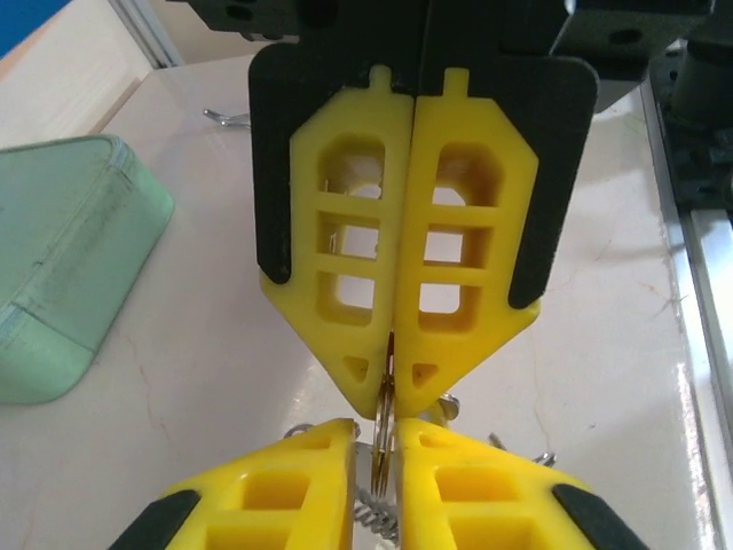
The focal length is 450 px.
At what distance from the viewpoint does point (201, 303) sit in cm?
40.4

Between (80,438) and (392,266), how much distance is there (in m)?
0.381

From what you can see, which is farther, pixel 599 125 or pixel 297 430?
pixel 599 125

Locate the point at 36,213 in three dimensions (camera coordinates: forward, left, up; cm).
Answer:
(39.7, 29.5, 5.4)

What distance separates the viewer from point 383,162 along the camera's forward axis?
0.252ft

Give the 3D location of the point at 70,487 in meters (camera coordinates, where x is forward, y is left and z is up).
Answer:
(0.328, 0.219, -0.157)

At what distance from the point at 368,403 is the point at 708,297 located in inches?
11.71

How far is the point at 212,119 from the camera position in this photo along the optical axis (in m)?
0.599

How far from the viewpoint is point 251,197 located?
476 mm

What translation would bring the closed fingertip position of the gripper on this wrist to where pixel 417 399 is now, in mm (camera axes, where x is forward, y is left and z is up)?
(-6, -8, 11)

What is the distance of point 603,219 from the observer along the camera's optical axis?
34.3cm

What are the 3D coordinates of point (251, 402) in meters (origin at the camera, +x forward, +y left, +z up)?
(0.330, 0.085, -0.094)

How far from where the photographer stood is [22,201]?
0.415 meters

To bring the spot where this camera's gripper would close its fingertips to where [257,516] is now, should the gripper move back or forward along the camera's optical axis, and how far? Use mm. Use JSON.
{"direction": "back", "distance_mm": 35}

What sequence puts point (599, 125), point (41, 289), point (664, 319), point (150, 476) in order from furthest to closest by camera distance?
point (599, 125) > point (41, 289) > point (150, 476) > point (664, 319)

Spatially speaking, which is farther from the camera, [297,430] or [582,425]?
[297,430]

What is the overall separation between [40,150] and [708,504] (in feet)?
2.034

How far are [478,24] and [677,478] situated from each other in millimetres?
270

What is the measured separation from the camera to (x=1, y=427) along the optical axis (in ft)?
1.243

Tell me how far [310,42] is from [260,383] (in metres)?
0.304

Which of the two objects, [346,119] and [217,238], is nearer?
[346,119]

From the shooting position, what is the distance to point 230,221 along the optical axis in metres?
0.461

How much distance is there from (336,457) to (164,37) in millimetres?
906

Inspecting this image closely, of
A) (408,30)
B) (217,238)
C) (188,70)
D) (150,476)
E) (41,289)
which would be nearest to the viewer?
(408,30)

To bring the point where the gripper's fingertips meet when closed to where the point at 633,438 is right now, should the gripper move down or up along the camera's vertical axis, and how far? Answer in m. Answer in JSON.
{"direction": "down", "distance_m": 0.058}

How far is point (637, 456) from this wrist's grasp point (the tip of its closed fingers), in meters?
0.223

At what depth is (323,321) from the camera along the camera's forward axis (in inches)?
3.25
